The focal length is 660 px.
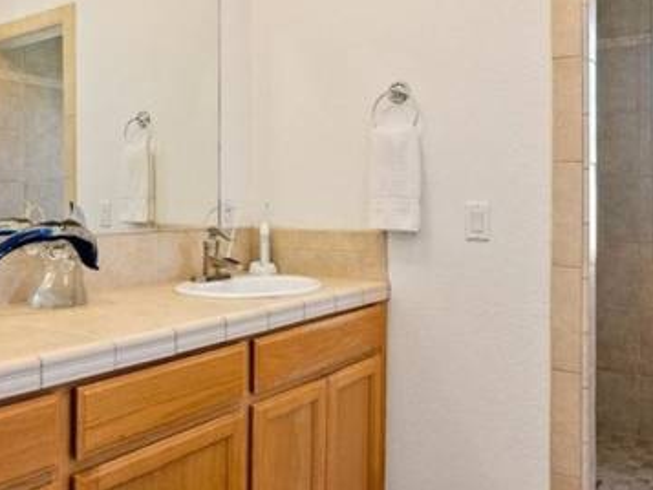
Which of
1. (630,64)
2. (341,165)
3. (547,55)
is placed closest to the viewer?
(547,55)

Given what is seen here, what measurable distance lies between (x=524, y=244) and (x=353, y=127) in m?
0.70

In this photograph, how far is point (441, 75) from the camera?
84.0 inches

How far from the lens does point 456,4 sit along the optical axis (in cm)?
210

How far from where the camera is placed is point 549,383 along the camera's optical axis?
6.58 feet

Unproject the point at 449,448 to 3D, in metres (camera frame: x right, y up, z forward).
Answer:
(0.38, -0.65, 2.19)

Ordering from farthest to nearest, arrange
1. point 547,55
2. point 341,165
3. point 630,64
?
point 630,64
point 341,165
point 547,55

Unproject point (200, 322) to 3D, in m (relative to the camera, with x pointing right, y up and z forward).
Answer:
(-0.29, -0.17, 1.49)

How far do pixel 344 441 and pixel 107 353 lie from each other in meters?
1.01

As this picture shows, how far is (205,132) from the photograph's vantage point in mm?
2356

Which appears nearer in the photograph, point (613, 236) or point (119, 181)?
point (119, 181)

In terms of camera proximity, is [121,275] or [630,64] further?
[630,64]

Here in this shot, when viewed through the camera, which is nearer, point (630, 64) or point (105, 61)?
point (105, 61)

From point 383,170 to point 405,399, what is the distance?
2.52ft

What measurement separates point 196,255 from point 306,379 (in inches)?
27.4

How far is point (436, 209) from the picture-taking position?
2171 millimetres

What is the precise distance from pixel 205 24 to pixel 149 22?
0.82ft

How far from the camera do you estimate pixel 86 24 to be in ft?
6.32

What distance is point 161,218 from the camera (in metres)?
2.20

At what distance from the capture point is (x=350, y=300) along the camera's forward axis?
2055 mm

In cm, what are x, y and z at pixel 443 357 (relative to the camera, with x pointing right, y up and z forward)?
(37, -36, 219)

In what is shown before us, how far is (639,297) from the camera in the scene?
130 inches

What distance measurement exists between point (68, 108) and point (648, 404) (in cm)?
290
